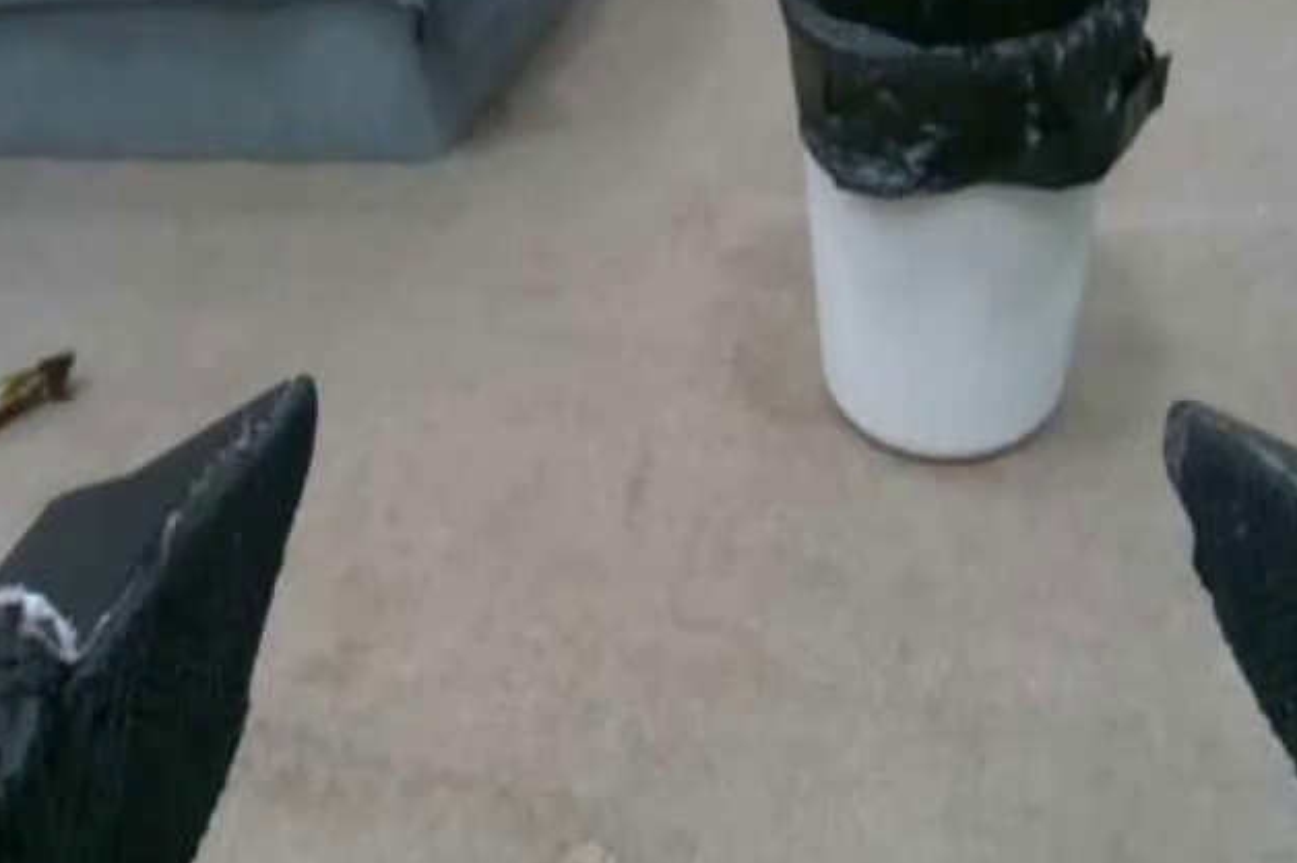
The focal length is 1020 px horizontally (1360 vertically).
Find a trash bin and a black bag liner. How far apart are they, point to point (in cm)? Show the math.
Trash bin: pixel (984, 71), depth ~ 61.3 cm
Black bag liner: pixel (901, 81), depth ~ 63.8 cm
Difference in the image plane ~ 4.4 cm
Depth difference = 63.8 - 61.3 = 2.5 cm
Total distance = sqrt(difference in the image plane**2 + depth difference**2) = sqrt(4.4**2 + 2.5**2) = 5.1 cm
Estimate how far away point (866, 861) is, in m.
0.567
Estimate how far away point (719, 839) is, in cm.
58.6
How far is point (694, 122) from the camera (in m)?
1.214
